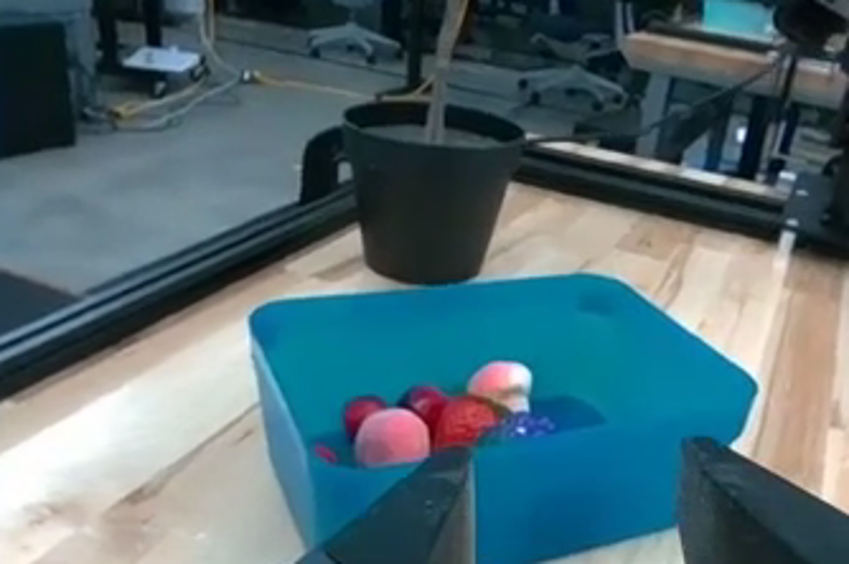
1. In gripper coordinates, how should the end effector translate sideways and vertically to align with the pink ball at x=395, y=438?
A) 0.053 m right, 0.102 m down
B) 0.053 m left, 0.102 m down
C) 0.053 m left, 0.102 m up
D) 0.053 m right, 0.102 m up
B
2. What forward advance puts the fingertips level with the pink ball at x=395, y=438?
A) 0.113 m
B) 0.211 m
B
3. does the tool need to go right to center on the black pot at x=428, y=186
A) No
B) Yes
A
